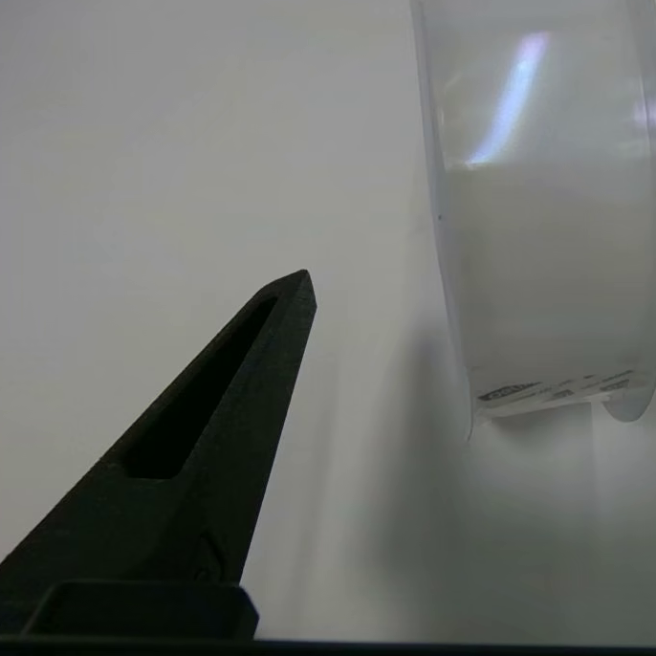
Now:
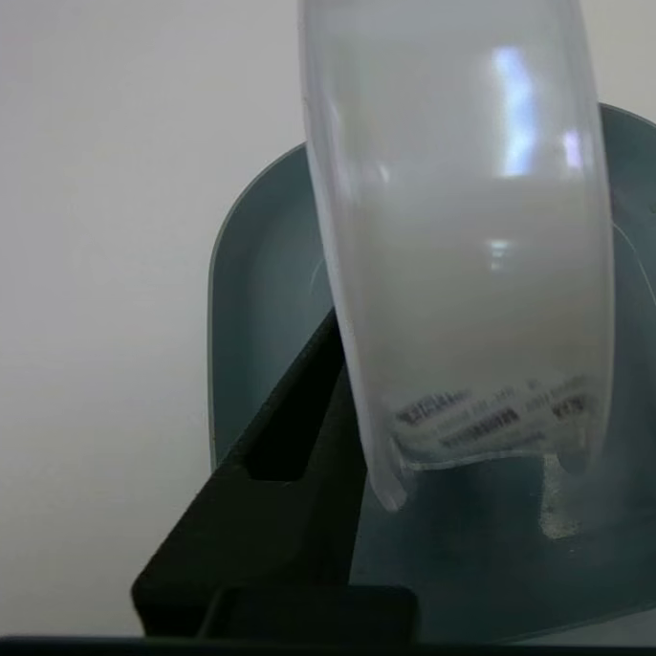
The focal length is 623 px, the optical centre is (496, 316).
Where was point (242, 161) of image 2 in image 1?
out of view
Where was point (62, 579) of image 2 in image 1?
out of view
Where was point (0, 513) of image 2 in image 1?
out of view
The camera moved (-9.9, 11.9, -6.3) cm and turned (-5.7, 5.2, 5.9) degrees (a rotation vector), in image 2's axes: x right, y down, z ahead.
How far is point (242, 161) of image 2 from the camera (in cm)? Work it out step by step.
Same point in image 1: out of view, so can't triangulate
Depth by eye ~ 20.0 cm
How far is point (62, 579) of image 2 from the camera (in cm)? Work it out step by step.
Same point in image 1: out of view, so can't triangulate
Depth by eye ~ 14.6 cm
